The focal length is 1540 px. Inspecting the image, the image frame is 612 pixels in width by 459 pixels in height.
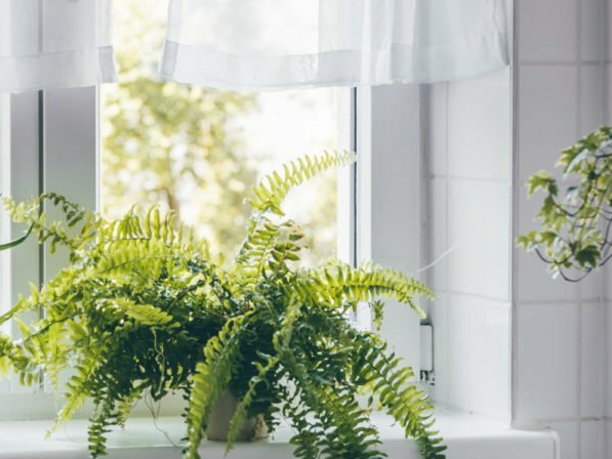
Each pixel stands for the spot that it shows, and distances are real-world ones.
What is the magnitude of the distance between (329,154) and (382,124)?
0.90 feet

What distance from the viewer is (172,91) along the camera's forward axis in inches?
86.1

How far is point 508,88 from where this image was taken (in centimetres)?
211

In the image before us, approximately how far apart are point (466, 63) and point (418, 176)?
240 millimetres

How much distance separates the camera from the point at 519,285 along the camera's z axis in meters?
2.13

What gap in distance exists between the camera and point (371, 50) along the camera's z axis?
2096mm

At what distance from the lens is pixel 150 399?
6.66 ft

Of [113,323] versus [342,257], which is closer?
[113,323]

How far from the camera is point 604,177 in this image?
1.83 metres

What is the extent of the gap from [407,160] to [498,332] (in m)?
0.30

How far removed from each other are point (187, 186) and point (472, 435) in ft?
1.72

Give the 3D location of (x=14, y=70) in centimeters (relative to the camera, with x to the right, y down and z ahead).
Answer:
(-38, -21, 198)

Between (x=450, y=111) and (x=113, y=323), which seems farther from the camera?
(x=450, y=111)

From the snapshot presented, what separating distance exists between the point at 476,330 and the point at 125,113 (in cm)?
58

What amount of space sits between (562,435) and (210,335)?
54 centimetres

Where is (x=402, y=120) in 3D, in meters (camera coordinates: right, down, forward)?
(0.14, -0.16, 2.28)

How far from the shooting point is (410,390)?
1.92 metres

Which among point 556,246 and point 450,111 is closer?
point 556,246

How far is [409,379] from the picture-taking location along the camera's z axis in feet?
6.51

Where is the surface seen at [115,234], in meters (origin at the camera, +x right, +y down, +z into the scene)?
(-0.25, 0.01, 1.97)

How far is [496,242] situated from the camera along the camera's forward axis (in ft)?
7.06
